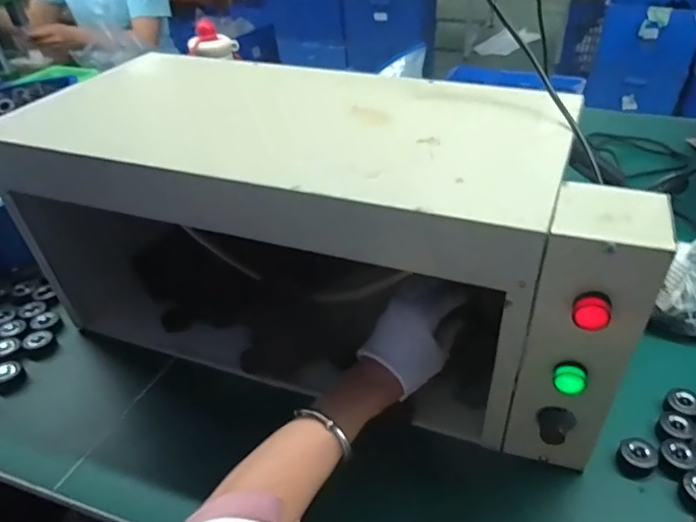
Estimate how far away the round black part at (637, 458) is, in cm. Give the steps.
Endpoints: (615, 458), (659, 458)
Physical size ≈ 4.5 cm
Size in pixels = 659 - 615 = 44 px
Focal length ≈ 520 px
Depth = focal length · physical size / size in pixels = 520 · 4.5 / 44 = 53.2 cm
